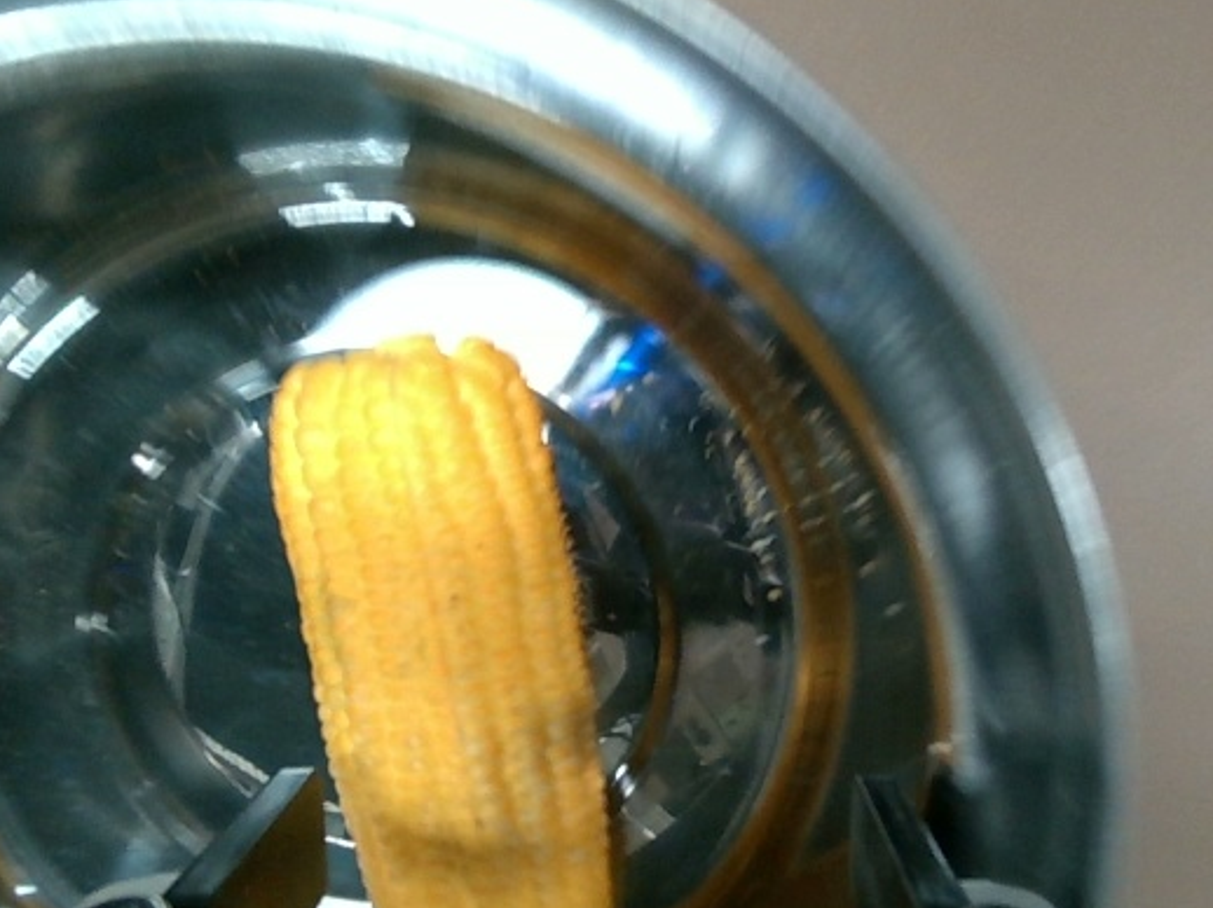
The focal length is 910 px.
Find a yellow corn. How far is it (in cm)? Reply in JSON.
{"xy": [415, 499], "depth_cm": 15.0}
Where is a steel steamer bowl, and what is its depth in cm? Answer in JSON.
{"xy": [240, 139], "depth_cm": 15.7}
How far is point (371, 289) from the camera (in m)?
0.198
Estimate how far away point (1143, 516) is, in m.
0.259
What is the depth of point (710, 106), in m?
0.118
